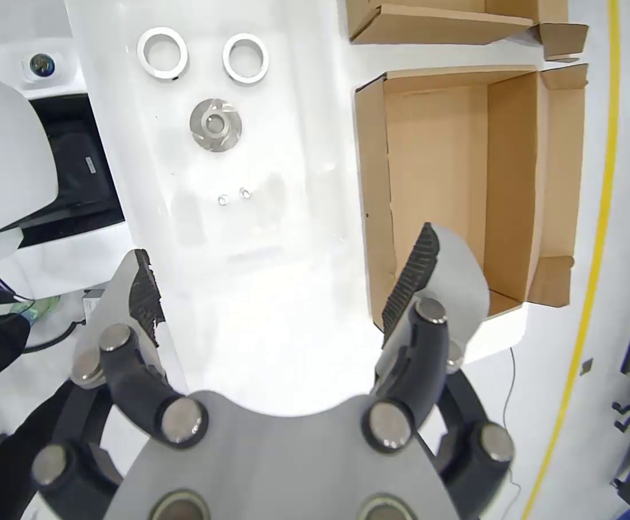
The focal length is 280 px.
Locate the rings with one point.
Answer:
[163, 51]

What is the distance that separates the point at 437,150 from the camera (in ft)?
1.234

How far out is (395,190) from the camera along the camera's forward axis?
0.376 metres

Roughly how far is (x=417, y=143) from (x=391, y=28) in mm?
141

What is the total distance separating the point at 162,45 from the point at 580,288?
2371 millimetres

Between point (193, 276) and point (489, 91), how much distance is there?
0.472 meters

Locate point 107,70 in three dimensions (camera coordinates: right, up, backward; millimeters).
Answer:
(-212, 192, -237)

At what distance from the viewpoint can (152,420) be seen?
2.38 inches

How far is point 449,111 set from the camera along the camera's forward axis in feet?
1.189

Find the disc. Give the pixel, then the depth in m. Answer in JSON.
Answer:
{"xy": [215, 124], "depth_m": 0.270}

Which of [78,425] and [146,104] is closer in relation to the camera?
[78,425]

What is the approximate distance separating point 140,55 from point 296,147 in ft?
0.596

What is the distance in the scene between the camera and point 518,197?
38.1cm

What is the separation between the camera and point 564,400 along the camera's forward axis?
2.102 metres

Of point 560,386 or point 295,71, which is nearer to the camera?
point 295,71

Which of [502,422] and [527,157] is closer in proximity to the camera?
[527,157]

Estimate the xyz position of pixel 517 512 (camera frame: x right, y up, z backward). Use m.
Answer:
(1.871, -2.324, -2.589)

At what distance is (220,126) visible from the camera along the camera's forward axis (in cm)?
27.2

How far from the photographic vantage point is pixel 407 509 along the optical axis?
0.051 meters
